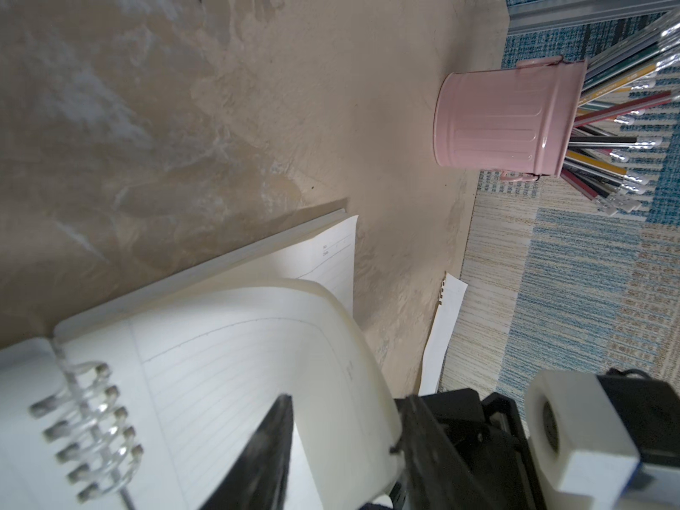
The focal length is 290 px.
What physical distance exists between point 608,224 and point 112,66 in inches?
25.09

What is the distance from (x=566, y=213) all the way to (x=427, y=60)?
1.372 feet

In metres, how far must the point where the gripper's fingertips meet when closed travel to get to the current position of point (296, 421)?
0.10

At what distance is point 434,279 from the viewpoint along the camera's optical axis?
0.39m

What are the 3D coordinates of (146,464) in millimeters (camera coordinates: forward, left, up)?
(116, 75, -76)

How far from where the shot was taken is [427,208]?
31.6 cm

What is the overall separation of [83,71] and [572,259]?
64.1 centimetres

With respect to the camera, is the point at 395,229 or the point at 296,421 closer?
the point at 296,421

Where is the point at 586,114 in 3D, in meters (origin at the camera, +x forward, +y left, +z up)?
(0.239, -0.218, 0.117)

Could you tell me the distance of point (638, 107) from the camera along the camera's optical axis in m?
0.22

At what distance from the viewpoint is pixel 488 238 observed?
1.851 ft

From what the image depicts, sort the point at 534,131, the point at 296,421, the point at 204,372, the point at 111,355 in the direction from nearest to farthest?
the point at 111,355 < the point at 204,372 < the point at 296,421 < the point at 534,131

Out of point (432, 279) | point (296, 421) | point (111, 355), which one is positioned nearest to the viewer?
point (111, 355)

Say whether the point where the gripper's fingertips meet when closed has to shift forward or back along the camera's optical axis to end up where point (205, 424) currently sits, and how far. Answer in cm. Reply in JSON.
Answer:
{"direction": "forward", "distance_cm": 3.6}

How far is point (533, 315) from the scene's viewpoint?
0.54 meters

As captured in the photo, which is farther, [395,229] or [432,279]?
[432,279]

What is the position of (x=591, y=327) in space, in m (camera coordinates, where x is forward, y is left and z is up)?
(0.491, -0.449, -0.120)

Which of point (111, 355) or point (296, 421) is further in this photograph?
point (296, 421)

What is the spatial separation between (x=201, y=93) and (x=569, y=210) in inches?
23.39

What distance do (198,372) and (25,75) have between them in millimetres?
103

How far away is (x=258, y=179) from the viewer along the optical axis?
0.434 ft

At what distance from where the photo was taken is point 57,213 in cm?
8.3

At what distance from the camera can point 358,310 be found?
23.5 centimetres

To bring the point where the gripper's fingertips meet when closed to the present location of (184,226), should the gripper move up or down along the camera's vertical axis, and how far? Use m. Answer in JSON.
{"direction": "up", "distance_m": 0.058}

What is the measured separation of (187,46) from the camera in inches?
3.86

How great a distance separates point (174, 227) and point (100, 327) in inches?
1.47

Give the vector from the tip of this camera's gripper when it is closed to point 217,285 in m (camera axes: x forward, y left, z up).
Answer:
(0.031, 0.058, 0.036)
